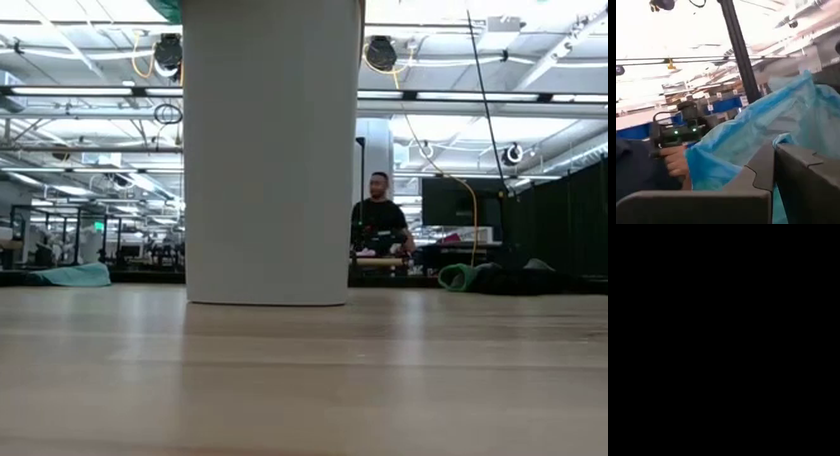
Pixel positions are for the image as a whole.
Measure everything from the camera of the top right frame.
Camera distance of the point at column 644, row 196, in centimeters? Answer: 3.9 centimeters
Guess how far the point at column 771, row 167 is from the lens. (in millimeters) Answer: 72 millimeters
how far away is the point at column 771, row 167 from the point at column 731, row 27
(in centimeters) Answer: 62.5 centimeters
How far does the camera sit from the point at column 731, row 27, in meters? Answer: 0.630 meters
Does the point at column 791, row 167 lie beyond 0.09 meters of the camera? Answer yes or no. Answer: no
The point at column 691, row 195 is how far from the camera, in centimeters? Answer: 3.8 centimeters
